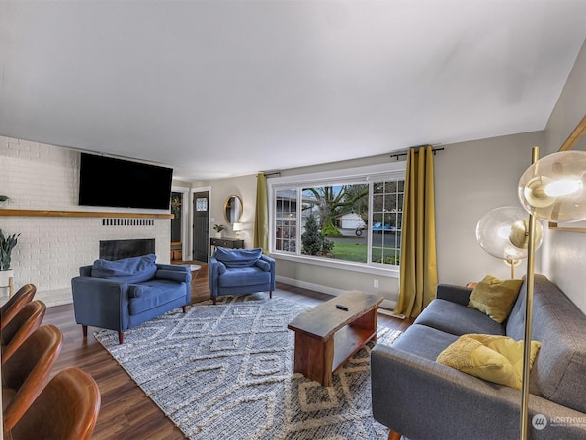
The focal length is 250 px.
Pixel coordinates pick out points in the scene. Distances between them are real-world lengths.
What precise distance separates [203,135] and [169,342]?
225 centimetres

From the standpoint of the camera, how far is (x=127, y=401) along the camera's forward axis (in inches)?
67.6

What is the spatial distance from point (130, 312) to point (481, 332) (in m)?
3.04

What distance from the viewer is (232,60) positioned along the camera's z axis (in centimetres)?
155

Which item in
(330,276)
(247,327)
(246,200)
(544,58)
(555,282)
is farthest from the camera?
(246,200)

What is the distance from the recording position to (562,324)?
120cm

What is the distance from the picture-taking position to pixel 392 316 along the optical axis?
3.34 m

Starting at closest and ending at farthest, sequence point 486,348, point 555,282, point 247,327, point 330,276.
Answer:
point 486,348 → point 555,282 → point 247,327 → point 330,276

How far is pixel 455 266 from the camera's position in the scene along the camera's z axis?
314cm

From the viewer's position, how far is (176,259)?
6.66 m

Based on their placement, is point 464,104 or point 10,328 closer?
point 10,328

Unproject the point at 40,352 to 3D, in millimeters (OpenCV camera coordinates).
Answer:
(-877, 459, 872)

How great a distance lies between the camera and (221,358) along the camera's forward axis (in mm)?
2219

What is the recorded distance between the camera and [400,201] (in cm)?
366

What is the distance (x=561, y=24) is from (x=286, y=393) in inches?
104

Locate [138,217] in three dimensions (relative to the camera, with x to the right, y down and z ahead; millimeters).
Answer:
(-2722, -50, 4460)

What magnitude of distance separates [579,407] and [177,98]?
9.26ft

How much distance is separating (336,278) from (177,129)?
3117 millimetres

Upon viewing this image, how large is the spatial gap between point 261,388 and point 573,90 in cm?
282

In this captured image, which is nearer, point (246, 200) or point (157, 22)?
point (157, 22)

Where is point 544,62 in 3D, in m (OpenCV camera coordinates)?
(1.52, -0.95, 1.55)

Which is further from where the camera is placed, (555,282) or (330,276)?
(330,276)

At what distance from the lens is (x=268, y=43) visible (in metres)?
1.39
